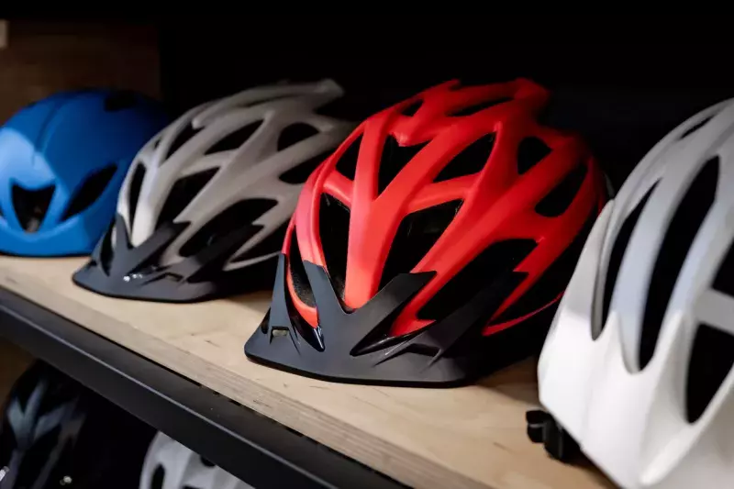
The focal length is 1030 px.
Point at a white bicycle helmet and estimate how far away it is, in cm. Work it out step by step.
Position in the image: (214, 195)
Edges: (106, 294), (335, 83)
Apparent span = sqrt((335 - 106)^2 + (294 - 83)^2) = 311 px
True span ≈ 25.0 cm
Distance from the camera = focal length * true span / apparent span = 1030 * 25.0 / 311 = 82.8 cm
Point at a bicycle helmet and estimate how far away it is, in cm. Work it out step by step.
Position in the image: (432, 241)
Edges: (275, 365), (570, 134)
Apparent span = sqrt((570 - 275)^2 + (365 - 134)^2) = 375 px
True span ≈ 23.9 cm
Distance from the camera = focal length * true span / apparent span = 1030 * 23.9 / 375 = 65.6 cm
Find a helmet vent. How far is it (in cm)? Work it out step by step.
Position in the image: (676, 253)
Edges: (639, 367), (715, 156)
Apparent span = sqrt((715 - 639)^2 + (367 - 156)^2) = 224 px
True span ≈ 12.2 cm
Distance from the camera = focal length * true span / apparent span = 1030 * 12.2 / 224 = 56.1 cm
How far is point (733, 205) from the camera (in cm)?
51.2
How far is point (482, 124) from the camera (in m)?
0.692
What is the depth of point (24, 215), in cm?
93.0
